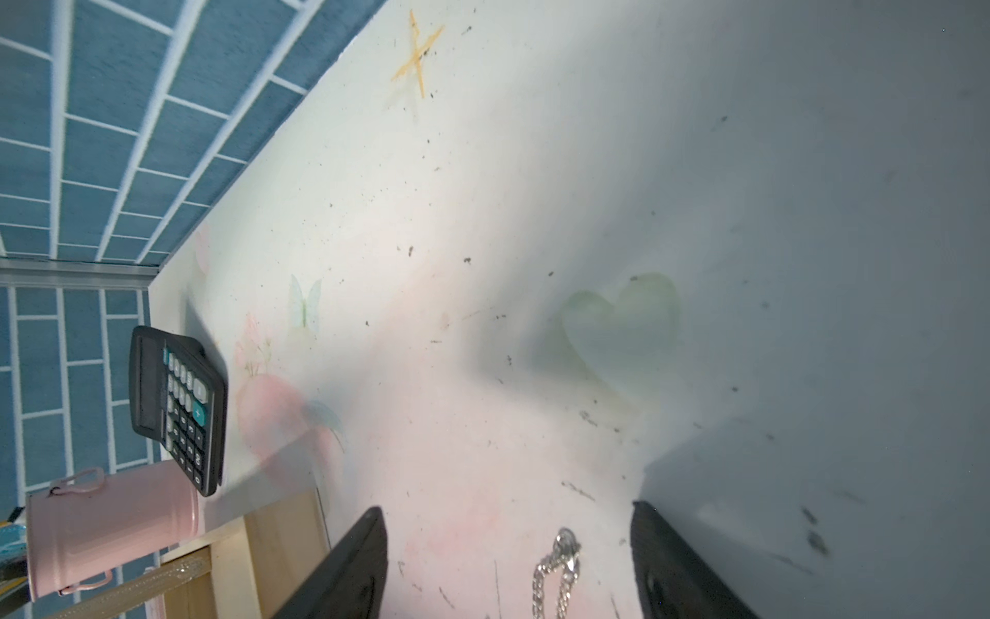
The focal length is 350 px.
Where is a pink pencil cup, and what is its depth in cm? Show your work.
Pixel: (98, 523)
Edges: (97, 468), (118, 565)
Span in the image = sqrt((118 - 97)^2 + (565 - 468)^2) = 99 px
Actual span ≈ 9.7 cm
Distance = focal length * actual span / span in the image = 350 * 9.7 / 99 = 34.3 cm
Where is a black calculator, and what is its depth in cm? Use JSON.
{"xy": [177, 385], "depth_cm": 33.5}
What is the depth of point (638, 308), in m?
0.10
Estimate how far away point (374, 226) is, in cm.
17.0
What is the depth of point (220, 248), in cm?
31.3
